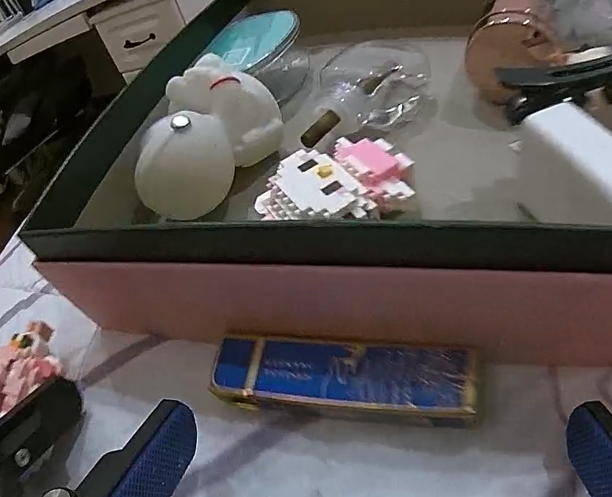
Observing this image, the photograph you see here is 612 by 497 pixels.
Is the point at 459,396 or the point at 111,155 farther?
the point at 111,155

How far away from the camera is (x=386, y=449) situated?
11.5 cm

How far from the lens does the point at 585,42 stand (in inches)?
6.30

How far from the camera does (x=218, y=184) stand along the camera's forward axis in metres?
0.17

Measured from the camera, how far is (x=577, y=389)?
107mm

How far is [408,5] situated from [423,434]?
0.26m

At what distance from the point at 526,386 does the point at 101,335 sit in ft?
0.53

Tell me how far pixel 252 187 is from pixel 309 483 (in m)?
0.12

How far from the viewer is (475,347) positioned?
11.3cm

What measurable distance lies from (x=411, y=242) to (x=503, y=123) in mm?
128

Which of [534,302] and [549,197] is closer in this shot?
[534,302]

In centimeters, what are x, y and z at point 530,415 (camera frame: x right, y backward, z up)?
(6.2, -10.7, -4.7)

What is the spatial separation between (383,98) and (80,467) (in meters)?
0.20

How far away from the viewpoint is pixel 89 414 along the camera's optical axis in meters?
0.15

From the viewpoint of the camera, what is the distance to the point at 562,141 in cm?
11.3

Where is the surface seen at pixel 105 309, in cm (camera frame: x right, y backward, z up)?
(-7.6, -15.4, -2.1)

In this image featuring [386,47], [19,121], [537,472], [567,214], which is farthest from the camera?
[19,121]

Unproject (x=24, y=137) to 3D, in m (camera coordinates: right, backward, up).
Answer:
(-1.100, -1.419, 0.436)

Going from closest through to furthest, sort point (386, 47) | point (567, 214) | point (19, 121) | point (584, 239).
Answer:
point (584, 239)
point (567, 214)
point (386, 47)
point (19, 121)

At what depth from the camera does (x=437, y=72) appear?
222 millimetres

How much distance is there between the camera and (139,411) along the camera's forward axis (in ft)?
0.47

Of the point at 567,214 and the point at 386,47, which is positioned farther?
the point at 386,47

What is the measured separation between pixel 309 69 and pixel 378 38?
0.05 m
